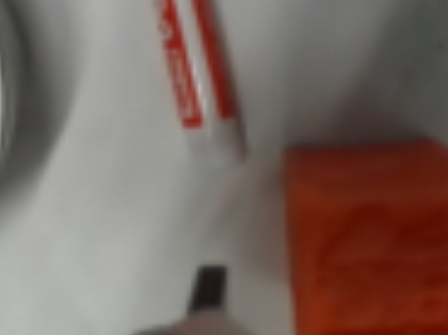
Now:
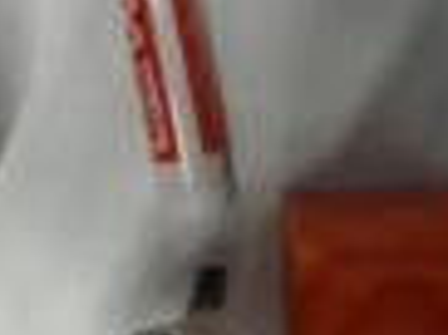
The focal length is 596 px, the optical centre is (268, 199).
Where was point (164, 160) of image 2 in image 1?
[191, 125]
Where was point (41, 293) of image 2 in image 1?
[99, 234]
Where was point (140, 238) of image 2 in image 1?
[174, 189]
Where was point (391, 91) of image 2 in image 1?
[368, 65]
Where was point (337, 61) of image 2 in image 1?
[324, 43]
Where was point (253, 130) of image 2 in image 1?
[260, 100]
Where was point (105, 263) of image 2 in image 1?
[148, 209]
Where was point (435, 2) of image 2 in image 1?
out of view
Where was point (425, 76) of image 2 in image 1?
[395, 52]
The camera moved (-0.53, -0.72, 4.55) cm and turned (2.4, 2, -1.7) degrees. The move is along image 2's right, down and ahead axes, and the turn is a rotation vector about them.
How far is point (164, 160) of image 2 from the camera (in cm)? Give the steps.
Same point in image 1: (191, 125)
Lens distortion: small
With the camera's turn undone = (191, 125) rotated by (-2.4, -2, 1.7) degrees = (172, 147)
Shift in y = 147 - 160 = -13 px
Pixels from centre = 147 - 199 = -52 px
Depth = (focal length * move down - pixels from centre * move ahead) / shift = (596 * (-0.72) - (-52) * 4.55) / (-13) = (-429.12 - (-236.6)) / (-13) = -192.52 / (-13) = 14.8 cm
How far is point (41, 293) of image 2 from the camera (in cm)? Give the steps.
Same point in image 1: (99, 234)
Lens distortion: small
With the camera's turn undone = (99, 234) rotated by (-2.4, -2, 1.7) degrees = (74, 254)
Shift in y = 254 - 293 = -39 px
Pixels from centre = 254 - 199 = 55 px
Depth = (focal length * move down - pixels from centre * move ahead) / shift = (596 * (-0.72) - 55 * 4.55) / (-39) = (-429.12 - 250.25) / (-39) = -679.37 / (-39) = 17.4 cm
